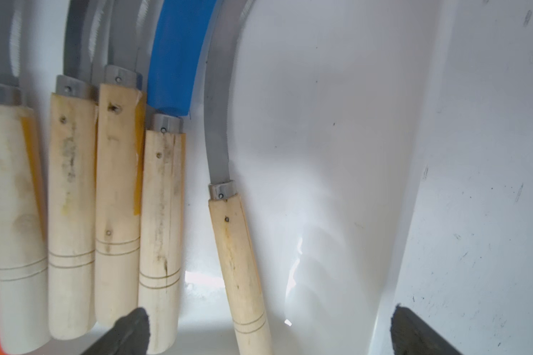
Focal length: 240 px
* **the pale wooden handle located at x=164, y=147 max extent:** 13cm
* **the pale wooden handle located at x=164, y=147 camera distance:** 14cm
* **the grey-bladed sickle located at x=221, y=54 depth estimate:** 14cm
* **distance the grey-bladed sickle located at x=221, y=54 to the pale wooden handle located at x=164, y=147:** 6cm
